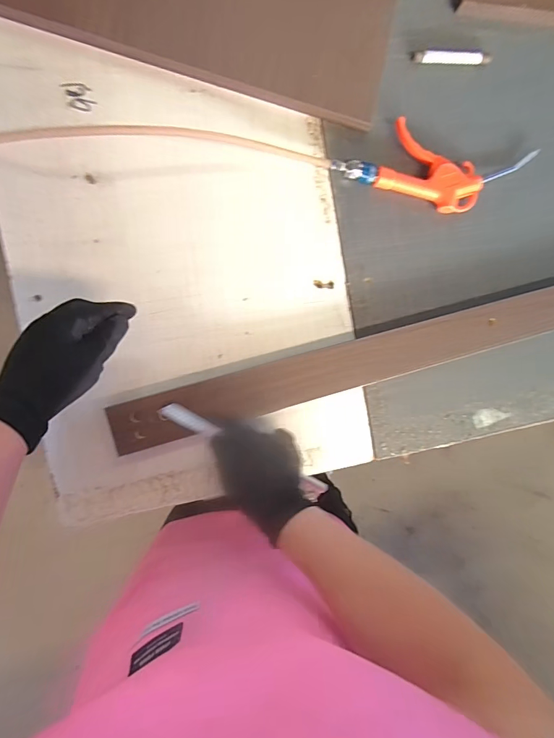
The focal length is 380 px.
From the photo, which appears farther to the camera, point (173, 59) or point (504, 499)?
point (504, 499)

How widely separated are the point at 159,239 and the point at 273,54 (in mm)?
257

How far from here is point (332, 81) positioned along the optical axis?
0.468 m

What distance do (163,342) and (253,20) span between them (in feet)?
1.274

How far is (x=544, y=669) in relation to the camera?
1.225 metres

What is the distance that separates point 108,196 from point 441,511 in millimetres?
1268

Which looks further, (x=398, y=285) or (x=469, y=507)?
(x=469, y=507)

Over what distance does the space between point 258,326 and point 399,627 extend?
0.334 m

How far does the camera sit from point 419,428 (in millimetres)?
518

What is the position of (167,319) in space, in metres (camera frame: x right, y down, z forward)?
(-0.133, -0.060, 0.467)

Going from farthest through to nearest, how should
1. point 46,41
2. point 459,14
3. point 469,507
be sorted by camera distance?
point 469,507
point 459,14
point 46,41

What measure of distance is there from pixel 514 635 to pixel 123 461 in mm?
1436

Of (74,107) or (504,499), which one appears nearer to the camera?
(74,107)

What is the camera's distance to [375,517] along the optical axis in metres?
1.198

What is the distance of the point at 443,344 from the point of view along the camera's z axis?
497 mm

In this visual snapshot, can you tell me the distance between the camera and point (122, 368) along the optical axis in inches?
17.84

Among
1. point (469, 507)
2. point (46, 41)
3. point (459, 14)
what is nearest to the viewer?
point (46, 41)

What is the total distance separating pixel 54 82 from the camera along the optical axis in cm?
43.1

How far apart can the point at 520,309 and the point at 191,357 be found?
0.440 m

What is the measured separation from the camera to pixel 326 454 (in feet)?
1.636

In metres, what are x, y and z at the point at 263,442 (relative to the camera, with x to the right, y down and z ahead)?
(-0.016, 0.087, 0.452)

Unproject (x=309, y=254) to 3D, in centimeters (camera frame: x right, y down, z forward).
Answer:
(4.1, -14.5, 48.8)

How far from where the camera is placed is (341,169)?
474 mm
